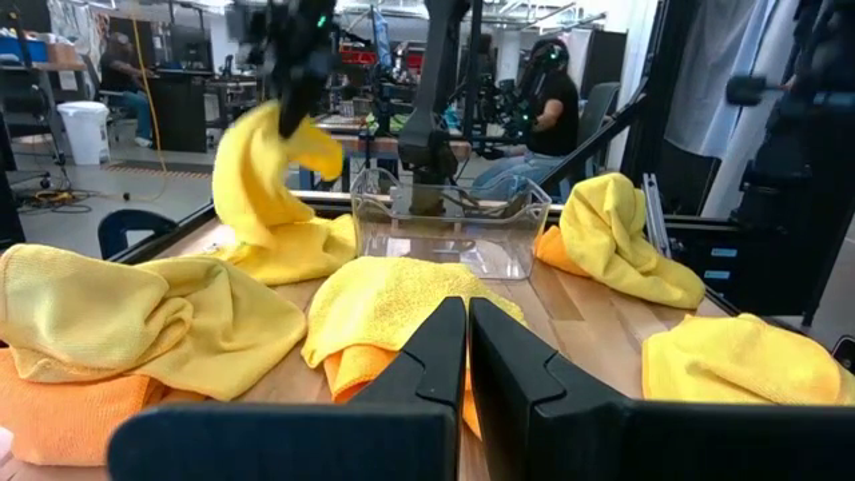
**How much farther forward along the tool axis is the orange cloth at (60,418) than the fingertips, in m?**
0.113 m more.

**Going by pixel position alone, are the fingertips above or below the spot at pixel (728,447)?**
In the image, the fingertips are above the spot at pixel (728,447).

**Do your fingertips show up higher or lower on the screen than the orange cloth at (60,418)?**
In the photo, the fingertips appear higher than the orange cloth at (60,418).

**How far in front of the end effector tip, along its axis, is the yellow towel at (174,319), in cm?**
19.4 cm more.

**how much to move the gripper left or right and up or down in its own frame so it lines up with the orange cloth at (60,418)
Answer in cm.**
Go 23.7 cm to the left and 13.5 cm down.

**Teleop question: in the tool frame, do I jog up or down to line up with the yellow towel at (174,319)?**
The gripper should go down.

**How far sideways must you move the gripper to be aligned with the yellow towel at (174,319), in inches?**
Just about 8.2 in to the left.

